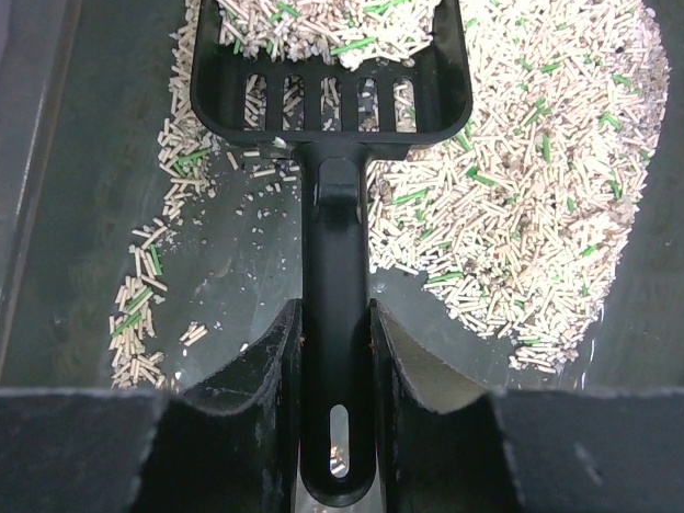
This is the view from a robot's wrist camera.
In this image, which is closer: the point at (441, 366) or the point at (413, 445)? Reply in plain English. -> Pretty sure it's the point at (413, 445).
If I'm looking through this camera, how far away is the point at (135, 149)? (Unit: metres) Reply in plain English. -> The depth is 0.186 m.
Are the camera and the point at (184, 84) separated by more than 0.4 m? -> nope
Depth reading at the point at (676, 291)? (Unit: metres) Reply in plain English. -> Somewhere near 0.203 m.
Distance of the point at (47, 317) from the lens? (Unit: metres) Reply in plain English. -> Approximately 0.189 m.
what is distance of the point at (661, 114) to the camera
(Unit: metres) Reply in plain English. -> Looks like 0.198 m.
